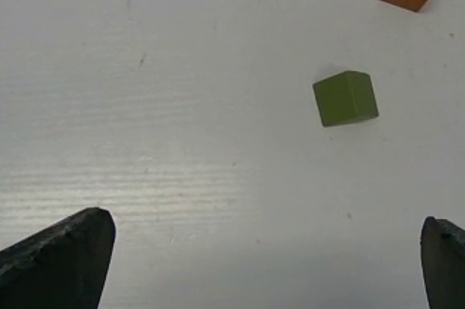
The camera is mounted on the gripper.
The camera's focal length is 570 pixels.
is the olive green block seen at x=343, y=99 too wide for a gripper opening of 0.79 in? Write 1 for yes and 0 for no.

1

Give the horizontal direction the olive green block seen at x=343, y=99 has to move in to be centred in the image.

left

